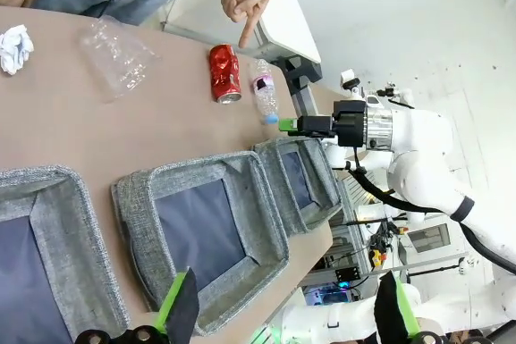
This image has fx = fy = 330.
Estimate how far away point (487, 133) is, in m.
2.904
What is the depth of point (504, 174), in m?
2.918
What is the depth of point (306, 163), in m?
0.930
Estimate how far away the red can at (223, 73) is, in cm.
68.4
